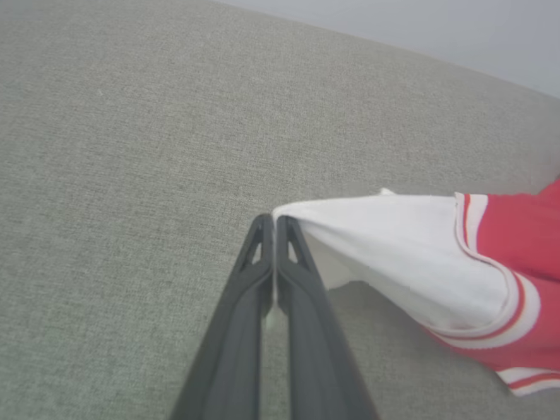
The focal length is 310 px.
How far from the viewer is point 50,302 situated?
15.0cm

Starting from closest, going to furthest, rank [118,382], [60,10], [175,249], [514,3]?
[118,382], [175,249], [60,10], [514,3]

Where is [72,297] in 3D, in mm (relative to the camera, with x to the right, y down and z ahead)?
(-103, 43, 153)

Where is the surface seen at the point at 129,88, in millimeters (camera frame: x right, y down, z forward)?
(-118, -95, 236)

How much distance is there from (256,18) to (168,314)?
0.366 meters

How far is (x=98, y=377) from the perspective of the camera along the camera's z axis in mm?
140

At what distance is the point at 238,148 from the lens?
219 millimetres

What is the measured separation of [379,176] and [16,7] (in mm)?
395

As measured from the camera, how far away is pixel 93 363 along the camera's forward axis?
0.142m

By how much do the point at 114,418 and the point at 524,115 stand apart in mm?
456

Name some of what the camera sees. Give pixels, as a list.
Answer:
- white sleeve (389, 248)

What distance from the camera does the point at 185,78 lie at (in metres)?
0.256

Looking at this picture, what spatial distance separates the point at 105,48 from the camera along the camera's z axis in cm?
26.5

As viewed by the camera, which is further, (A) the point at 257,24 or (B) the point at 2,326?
(A) the point at 257,24

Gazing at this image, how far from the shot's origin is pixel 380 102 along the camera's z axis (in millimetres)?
286

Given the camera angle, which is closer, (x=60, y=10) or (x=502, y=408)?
(x=502, y=408)

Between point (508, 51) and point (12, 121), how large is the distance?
77.2 centimetres

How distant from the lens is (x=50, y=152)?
0.191 m
